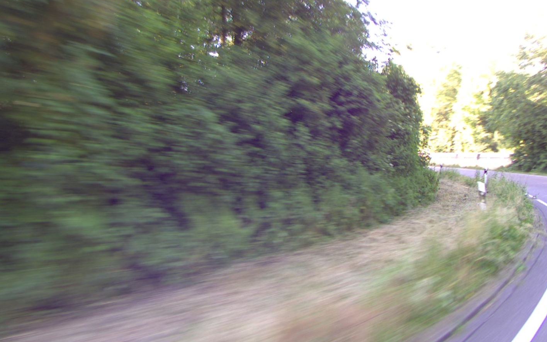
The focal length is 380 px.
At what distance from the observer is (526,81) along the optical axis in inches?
1245

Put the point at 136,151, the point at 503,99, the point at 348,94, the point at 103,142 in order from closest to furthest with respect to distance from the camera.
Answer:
the point at 103,142
the point at 136,151
the point at 348,94
the point at 503,99

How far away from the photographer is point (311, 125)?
9.38 meters

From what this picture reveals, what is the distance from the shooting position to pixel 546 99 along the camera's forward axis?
39414 mm

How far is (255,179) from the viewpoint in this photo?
25.0 feet

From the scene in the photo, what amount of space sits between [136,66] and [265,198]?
11.5 feet

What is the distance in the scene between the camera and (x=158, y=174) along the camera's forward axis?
22.4ft

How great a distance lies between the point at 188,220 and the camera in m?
6.77

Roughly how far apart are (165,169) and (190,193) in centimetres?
60

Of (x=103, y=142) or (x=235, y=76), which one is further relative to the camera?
(x=235, y=76)

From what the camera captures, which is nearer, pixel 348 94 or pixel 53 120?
pixel 53 120

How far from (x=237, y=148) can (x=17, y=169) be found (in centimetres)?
440

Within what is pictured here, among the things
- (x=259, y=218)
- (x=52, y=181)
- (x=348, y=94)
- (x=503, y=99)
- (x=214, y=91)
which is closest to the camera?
(x=52, y=181)

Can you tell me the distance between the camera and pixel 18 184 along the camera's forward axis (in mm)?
5069

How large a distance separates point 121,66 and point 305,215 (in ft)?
13.8

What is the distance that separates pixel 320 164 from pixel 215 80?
341 centimetres

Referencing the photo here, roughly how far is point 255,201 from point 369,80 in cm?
540

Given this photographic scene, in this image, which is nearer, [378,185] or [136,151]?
[136,151]

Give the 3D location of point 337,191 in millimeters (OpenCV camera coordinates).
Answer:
(1476, 459, 8777)

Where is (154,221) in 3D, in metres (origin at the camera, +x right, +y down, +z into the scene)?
(-2.12, 0.87, 6.88)

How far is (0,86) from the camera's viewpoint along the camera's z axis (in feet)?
15.9

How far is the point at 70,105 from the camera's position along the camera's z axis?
5260mm

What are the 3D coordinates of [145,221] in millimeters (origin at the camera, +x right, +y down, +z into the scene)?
(-2138, 809, 6473)
